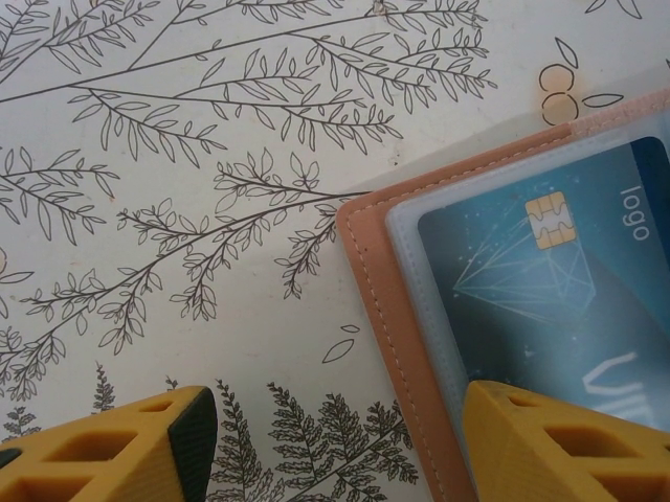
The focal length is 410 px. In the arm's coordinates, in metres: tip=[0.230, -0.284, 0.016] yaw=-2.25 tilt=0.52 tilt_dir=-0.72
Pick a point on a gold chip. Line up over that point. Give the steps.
Gold chip: pixel (551, 221)
Going straight down, the gripper lands at: (338, 393)
Error right in the picture ≈ 0.048 m
Error up in the picture ≈ 0.041 m
Picture right, in the arm's axes = (cos(yaw), sin(yaw)) = (cos(-2.25), sin(-2.25)) = (-0.628, -0.778)
Picture up, in the arm's axes = (-sin(yaw), cos(yaw)) = (0.778, -0.628)
Move = error right · picture right + error up · picture up = 0.048 · (-0.628, -0.778) + 0.041 · (0.778, -0.628) = (0.002, -0.063) m
Goal = tip + move = (0.230, -0.284) + (0.002, -0.063) = (0.232, -0.347) m
Length of the move = √(0.002² + (-0.063)²) = 0.063 m
Lined up before the move (within 0.02 m)? 0.063 ≥ 0.02, so no
